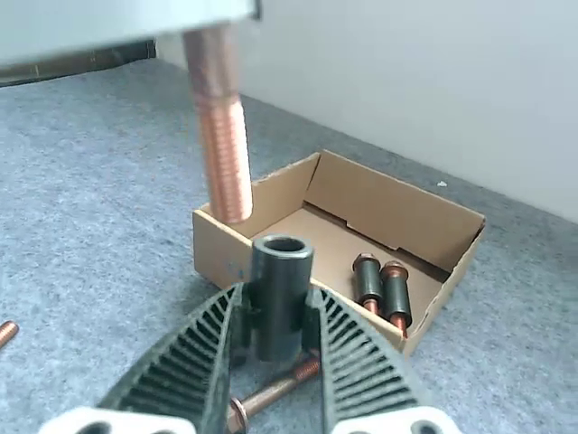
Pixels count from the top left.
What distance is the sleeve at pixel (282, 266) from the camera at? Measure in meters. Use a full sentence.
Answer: The estimated depth of the sleeve at pixel (282, 266) from the camera is 0.110 m.
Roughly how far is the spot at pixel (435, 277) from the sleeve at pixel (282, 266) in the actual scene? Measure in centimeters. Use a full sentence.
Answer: In the real scene, the spot at pixel (435, 277) and the sleeve at pixel (282, 266) are separated by 24.1 cm, point to point.
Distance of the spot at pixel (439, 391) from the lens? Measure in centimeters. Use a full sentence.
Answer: In camera coordinates, the spot at pixel (439, 391) has a depth of 24.1 cm.
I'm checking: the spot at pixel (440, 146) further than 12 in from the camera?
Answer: Yes
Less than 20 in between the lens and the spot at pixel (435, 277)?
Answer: Yes
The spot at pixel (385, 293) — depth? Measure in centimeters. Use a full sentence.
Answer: The distance between the lens and the spot at pixel (385, 293) is 27.9 cm.
